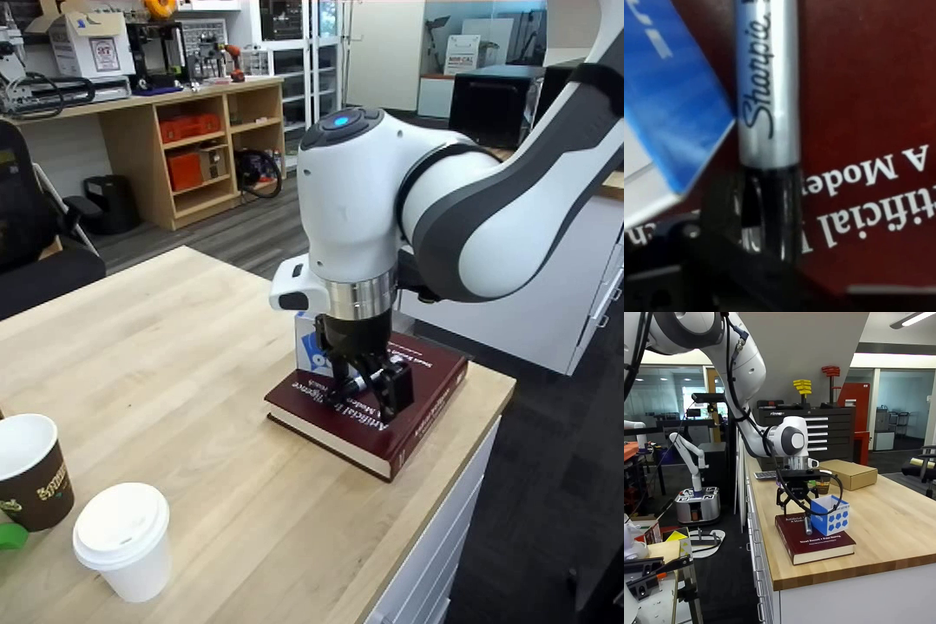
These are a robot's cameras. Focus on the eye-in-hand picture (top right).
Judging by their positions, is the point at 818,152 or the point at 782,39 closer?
the point at 782,39

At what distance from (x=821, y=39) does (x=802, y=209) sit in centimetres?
6.4

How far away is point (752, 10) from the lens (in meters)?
0.151

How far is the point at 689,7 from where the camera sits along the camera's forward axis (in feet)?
0.553

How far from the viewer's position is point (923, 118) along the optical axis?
0.561 ft

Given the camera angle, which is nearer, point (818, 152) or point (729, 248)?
point (729, 248)

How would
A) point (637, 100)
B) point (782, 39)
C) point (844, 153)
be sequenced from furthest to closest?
point (844, 153) → point (782, 39) → point (637, 100)

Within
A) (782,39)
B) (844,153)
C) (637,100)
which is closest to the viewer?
(637,100)

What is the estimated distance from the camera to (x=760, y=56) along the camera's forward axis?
0.503 ft

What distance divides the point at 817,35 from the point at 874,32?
0.020 m

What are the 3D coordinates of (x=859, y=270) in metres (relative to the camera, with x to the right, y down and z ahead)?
(0.030, 0.044, 0.186)

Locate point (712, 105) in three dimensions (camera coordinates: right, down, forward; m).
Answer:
(-0.021, -0.016, 0.147)

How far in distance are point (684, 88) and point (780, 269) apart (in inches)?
2.25

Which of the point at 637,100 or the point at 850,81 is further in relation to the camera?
the point at 850,81

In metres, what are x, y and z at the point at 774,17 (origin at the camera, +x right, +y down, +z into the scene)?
(-0.002, -0.045, 0.151)

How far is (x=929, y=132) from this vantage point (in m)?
0.172

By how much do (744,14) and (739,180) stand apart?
0.057 meters

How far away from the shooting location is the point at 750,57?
0.154 meters

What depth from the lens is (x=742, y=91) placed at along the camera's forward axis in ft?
0.522

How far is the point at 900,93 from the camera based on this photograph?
0.169m

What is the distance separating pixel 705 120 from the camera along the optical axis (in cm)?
12.9

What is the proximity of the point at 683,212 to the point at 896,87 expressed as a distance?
0.092 metres

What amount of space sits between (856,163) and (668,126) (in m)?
0.093
